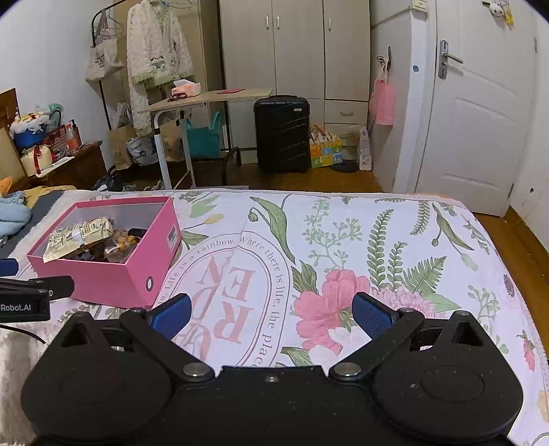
Input: i need the depth for the point at (322, 67)
Output: 1.47 metres
Input: Say how far the point at (240, 230) is from the point at (205, 246).
Output: 0.09 metres
Input: Which is at less depth: the point at (104, 297) or the point at (290, 114)?
Output: The point at (104, 297)
Input: In this picture, how far from the camera is the point at (205, 246)?
Output: 0.51 metres
Input: I'm wondering how far the point at (279, 141) is from the point at (318, 83).
Output: 0.53 metres
Input: Range to the point at (279, 141)?
Output: 1.62 metres
Input: I'd like to know which is nearer the camera: the point at (318, 83) or the point at (240, 230).
Output: The point at (240, 230)
